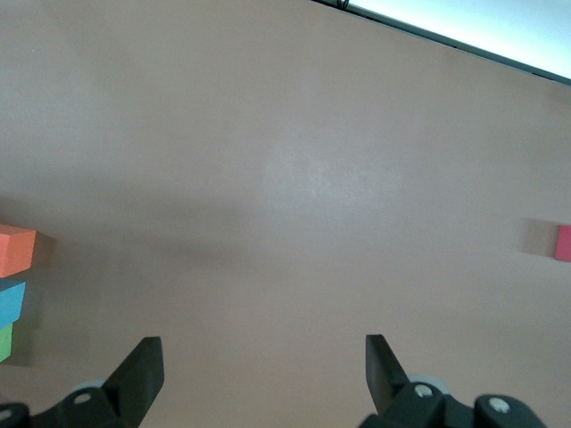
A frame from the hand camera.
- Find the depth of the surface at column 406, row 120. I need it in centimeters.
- Around 55.8 cm
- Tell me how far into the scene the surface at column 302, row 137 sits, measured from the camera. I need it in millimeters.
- Around 545 mm
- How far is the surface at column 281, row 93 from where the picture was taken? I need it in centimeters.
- Around 53.7 cm
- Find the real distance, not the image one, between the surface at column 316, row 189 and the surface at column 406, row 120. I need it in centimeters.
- Around 18.5 cm
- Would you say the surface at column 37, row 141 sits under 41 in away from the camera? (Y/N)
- Y
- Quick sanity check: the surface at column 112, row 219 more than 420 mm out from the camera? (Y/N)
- Y
